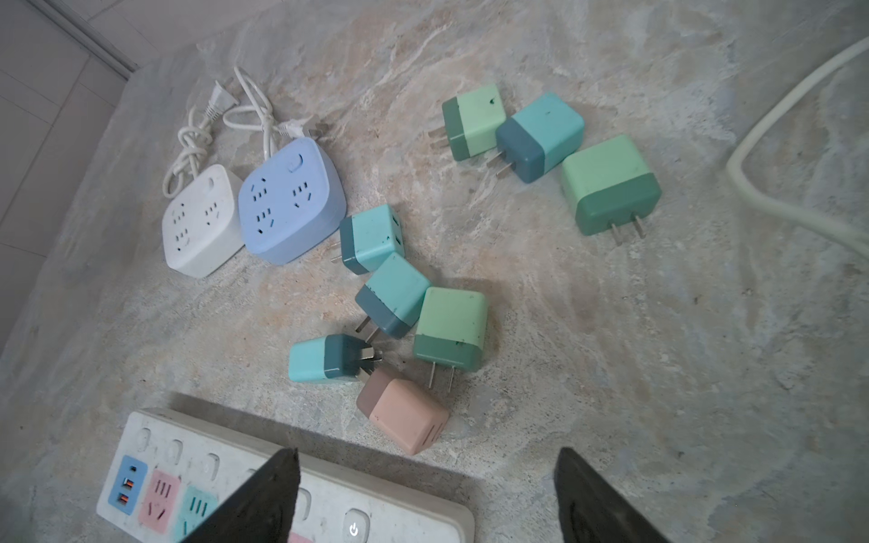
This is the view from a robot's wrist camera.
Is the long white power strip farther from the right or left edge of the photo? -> Right.
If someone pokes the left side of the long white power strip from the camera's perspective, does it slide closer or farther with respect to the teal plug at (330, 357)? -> Closer.
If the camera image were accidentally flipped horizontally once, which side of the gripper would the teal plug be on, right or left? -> Right.
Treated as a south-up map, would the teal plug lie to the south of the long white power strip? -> Yes.
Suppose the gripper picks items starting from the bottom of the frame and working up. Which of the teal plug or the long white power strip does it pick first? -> The long white power strip.
